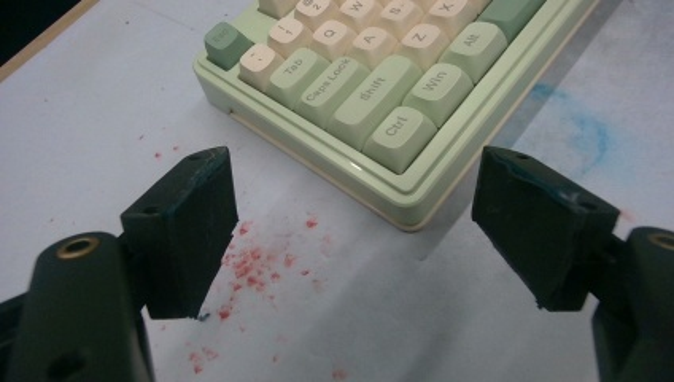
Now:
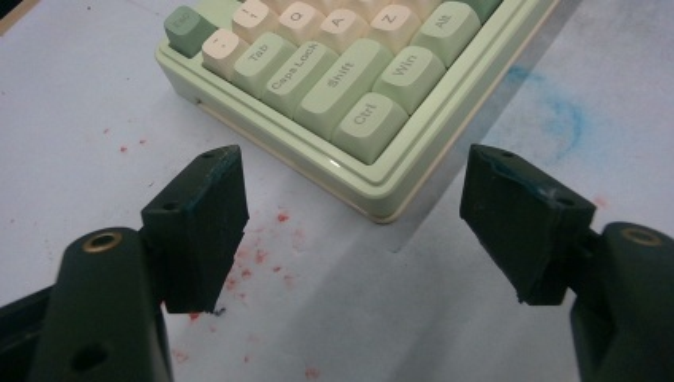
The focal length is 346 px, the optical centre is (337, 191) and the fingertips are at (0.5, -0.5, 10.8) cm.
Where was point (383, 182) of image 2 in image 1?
[412, 192]
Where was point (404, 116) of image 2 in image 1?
[433, 129]
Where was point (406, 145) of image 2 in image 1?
[435, 156]
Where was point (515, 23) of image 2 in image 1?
[541, 42]
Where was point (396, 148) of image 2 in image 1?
[425, 159]
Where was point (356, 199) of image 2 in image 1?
[385, 208]
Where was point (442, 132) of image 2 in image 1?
[469, 145]
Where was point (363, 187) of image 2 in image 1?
[392, 195]
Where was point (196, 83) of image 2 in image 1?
[232, 94]
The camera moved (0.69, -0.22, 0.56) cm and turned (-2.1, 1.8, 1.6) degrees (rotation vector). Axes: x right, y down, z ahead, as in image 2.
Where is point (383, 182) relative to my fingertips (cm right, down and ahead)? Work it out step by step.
Match in image 1: (412, 192)
Lens distortion: small
With the camera's turn undone = (412, 192) rotated by (2.1, -1.8, -1.6) degrees = (401, 177)
Shift in x = 401 - 383 = 18 px
Pixels from centre = 401 - 337 = 64 px
Depth = (focal length × move right - pixels from centre × move ahead) / shift = (346 × 0.69 - 64 × 0.56) / 18 = (238.74 - 35.84) / 18 = 202.9 / 18 = 11.3 cm
Right of the camera = (x - centre x) × depth / focal length = (383 - 337) × 11.3 / 346 = 1.5 cm
Down from the camera = (y - centre y) × depth / focal length = (182 - 191) × 11.3 / 346 = -0.3 cm
From the fingertips = (right, down, depth) - fingertips = (1.5, -0.3, 11.3) - (0.5, -0.5, 10.8) = (1.0, 0.2, 0.5) cm
Between the fingers? yes
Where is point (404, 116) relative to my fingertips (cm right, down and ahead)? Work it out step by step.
Match in image 1: (433, 129)
Lens distortion: small
With the camera's turn undone = (433, 129) rotated by (2.1, -1.8, -1.6) degrees = (420, 114)
Shift in x = 420 - 404 = 16 px
Pixels from centre = 420 - 337 = 83 px
Depth = (focal length × move right - pixels from centre × move ahead) / shift = (346 × 0.69 - 83 × 0.56) / 16 = (238.74 - 46.48) / 16 = 192.26 / 16 = 12.0 cm
Right of the camera = (x - centre x) × depth / focal length = (404 - 337) × 12.0 / 346 = 2.3 cm
Down from the camera = (y - centre y) × depth / focal length = (116 - 191) × 12.0 / 346 = -2.6 cm
From the fingertips = (right, down, depth) - fingertips = (2.3, -2.6, 12.0) - (0.5, -0.5, 10.8) = (1.8, -2.1, 1.2) cm
Between the fingers? no
